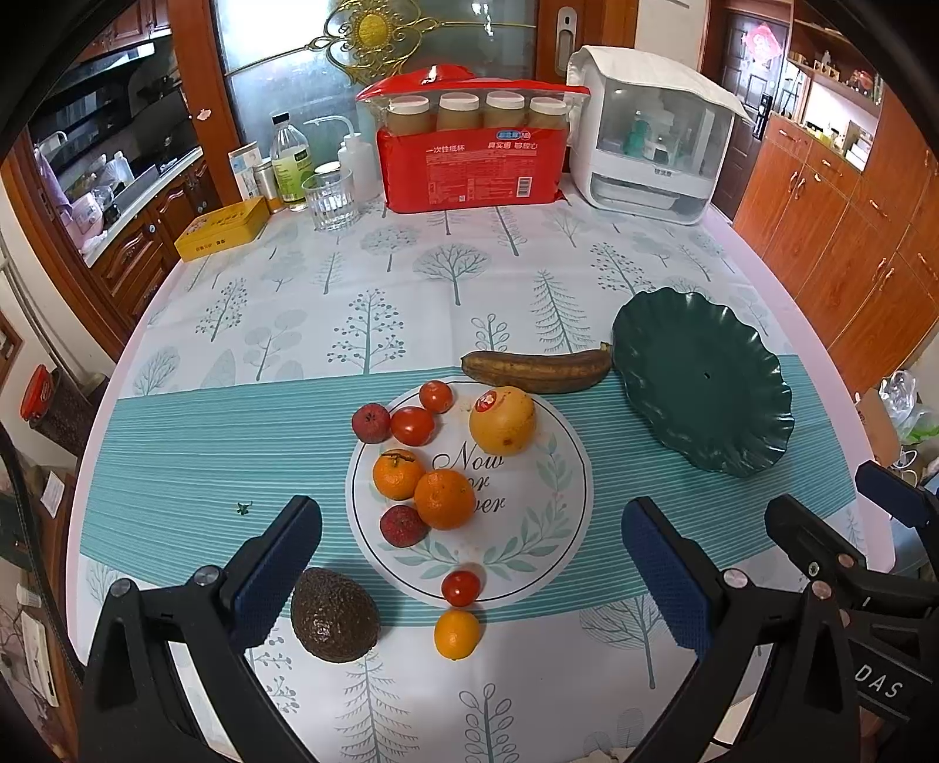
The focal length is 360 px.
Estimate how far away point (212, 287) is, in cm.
44.5
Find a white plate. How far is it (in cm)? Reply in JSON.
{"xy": [546, 505], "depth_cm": 27.5}
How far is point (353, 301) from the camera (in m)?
0.406
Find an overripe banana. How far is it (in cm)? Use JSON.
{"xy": [537, 370], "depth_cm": 30.7}
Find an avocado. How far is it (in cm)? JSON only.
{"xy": [335, 614], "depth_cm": 17.9}
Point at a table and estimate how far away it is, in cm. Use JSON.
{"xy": [411, 282], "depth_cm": 42.2}
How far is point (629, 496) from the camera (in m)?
0.276
